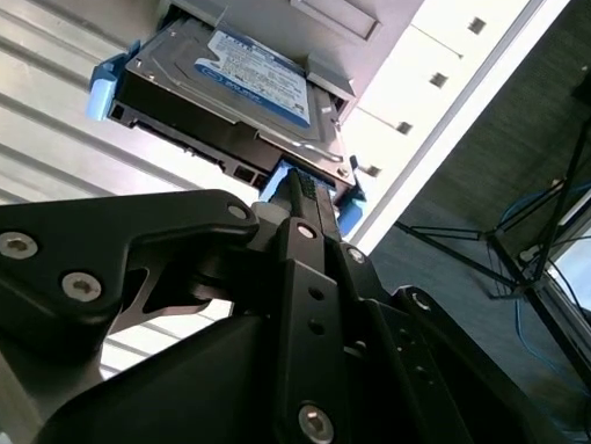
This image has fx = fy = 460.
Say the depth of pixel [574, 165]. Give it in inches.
approximately 45.8 inches
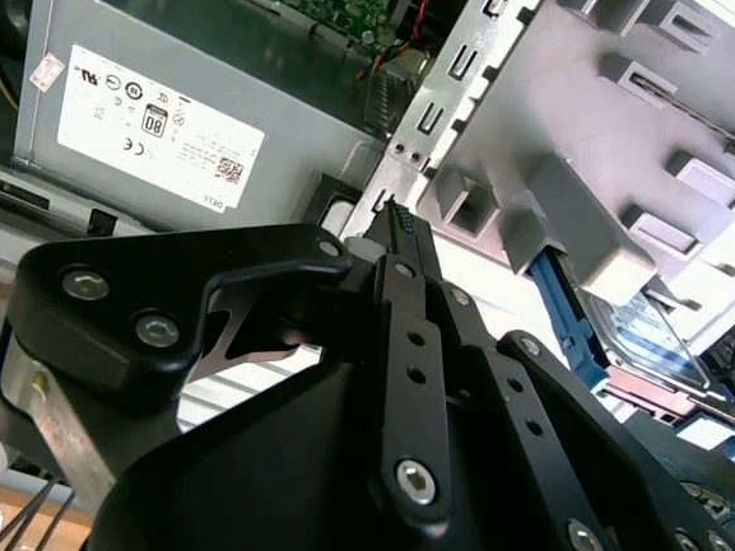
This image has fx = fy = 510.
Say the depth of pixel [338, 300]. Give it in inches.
approximately 4.3 inches
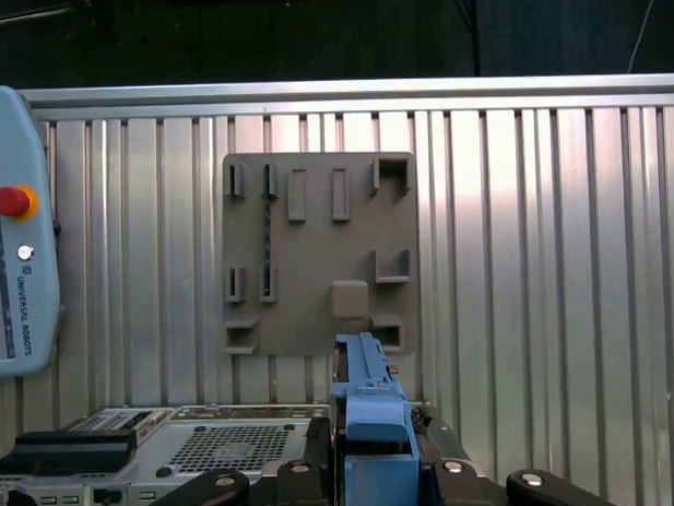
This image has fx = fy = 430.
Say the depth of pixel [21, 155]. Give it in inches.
approximately 17.0 inches
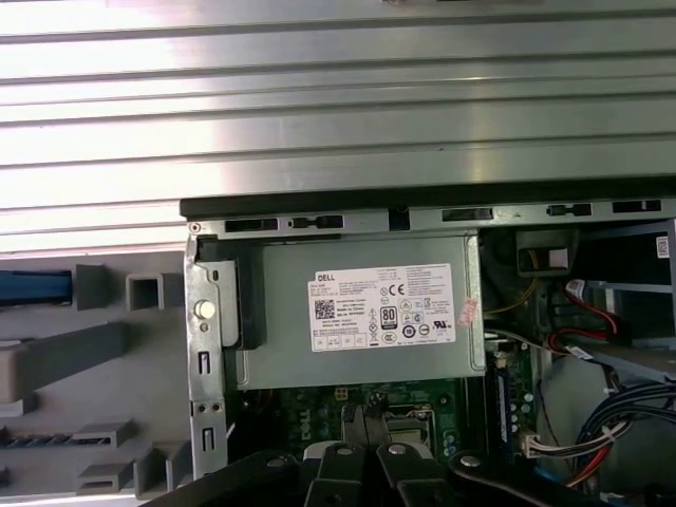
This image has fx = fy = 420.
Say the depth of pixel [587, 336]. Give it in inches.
approximately 12.3 inches
